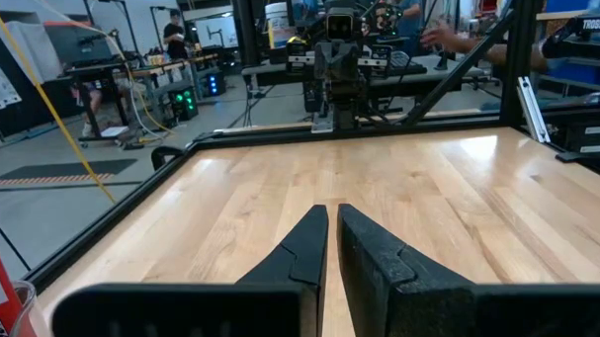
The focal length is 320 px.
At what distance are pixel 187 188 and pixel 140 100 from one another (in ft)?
12.97

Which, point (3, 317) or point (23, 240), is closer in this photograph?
point (3, 317)

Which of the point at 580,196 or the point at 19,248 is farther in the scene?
the point at 19,248

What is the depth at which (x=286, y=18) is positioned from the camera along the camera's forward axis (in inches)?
42.49

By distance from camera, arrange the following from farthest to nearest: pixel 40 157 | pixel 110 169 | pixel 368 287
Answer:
pixel 40 157
pixel 110 169
pixel 368 287

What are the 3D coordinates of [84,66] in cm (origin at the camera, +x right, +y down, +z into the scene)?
(-251.6, -118.8, 373.1)

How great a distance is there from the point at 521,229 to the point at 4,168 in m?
4.90

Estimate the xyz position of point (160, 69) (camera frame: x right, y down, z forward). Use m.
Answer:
(-1.844, -1.307, 4.237)

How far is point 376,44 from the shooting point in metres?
0.55

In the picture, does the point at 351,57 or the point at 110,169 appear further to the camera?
the point at 110,169

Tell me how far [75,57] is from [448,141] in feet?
14.84

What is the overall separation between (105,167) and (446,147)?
11.702 ft

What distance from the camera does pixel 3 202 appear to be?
2799mm

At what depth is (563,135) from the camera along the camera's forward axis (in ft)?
2.24

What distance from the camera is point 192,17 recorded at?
4.59 meters

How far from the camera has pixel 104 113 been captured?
159.92 inches

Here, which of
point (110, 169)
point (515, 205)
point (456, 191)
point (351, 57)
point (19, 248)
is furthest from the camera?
point (110, 169)

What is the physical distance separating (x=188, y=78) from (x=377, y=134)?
4.50 metres

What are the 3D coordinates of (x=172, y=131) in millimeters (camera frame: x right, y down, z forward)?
(-1622, -464, 4085)

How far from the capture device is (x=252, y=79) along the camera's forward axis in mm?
1130

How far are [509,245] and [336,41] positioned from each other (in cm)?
40.9

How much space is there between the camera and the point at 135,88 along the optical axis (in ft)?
13.39

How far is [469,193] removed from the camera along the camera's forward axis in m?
0.45
